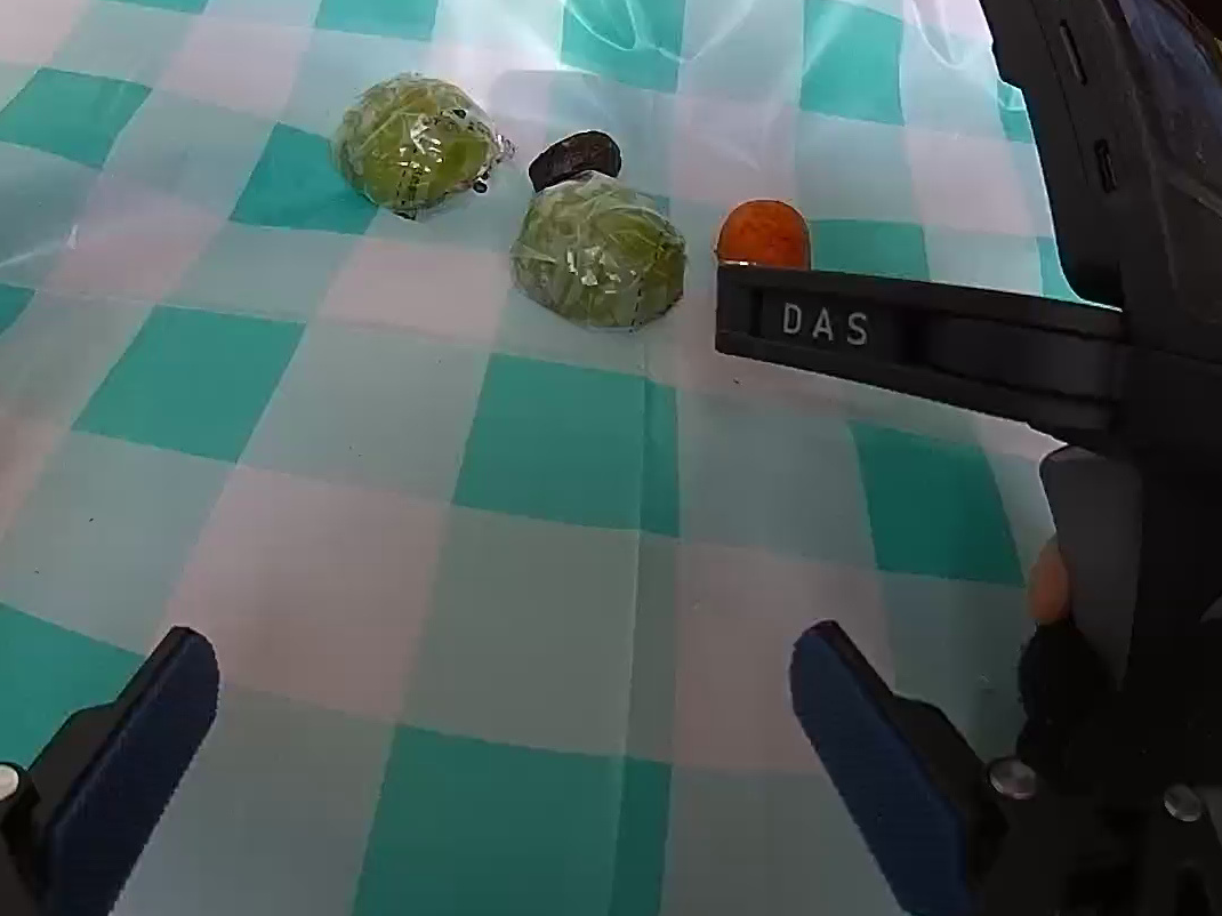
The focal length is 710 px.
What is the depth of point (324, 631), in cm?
14.5
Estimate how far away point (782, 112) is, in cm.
27.7
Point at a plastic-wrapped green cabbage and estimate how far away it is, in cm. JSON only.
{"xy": [595, 255], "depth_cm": 21.3}
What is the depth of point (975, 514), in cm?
18.2
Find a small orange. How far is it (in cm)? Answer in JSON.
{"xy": [760, 230], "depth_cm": 22.2}
